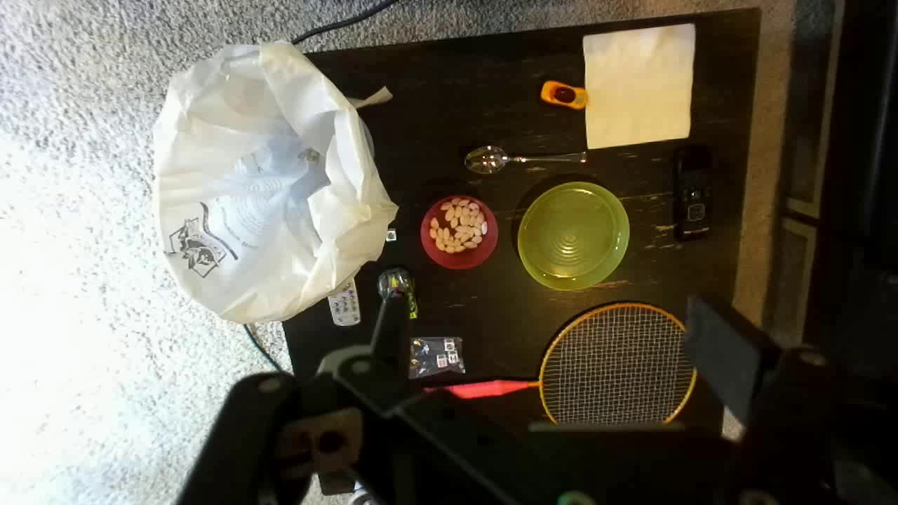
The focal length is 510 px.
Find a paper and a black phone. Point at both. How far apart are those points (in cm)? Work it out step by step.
Paper: pixel (637, 79), depth ≈ 77.9 cm
Black phone: pixel (693, 156), depth ≈ 81.3 cm
Difference across the image ≈ 14.9 cm
Depth difference = 81.3 - 77.9 = 3.4 cm
Total distance = √(difference across the image² + depth difference²) = √(14.9² + 3.4²) = 15.3 cm
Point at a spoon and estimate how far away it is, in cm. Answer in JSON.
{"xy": [487, 158], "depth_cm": 81.0}
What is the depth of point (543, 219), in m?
0.84
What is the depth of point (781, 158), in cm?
122.6
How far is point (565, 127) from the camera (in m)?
0.80
